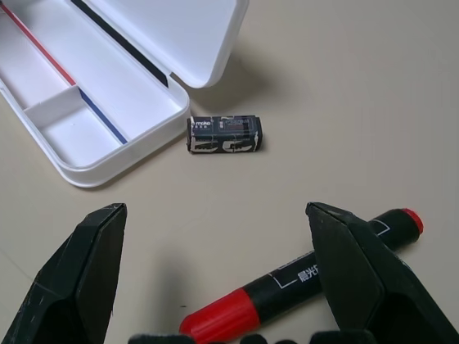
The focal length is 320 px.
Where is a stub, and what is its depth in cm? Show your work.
Pixel: (218, 134)
Endpoints: (187, 135), (261, 134)
Span in the image = √((261 − 187)² + (135 − 134)²) = 74 px
Actual span ≈ 4.2 cm
Distance = focal length × actual span / span in the image = 320 × 4.2 / 74 = 18.2 cm
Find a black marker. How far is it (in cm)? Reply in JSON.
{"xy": [276, 292], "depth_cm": 13.9}
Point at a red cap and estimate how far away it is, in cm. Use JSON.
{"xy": [225, 319], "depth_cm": 13.5}
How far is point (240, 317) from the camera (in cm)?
13.5
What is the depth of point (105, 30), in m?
0.235
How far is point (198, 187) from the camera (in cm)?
17.8
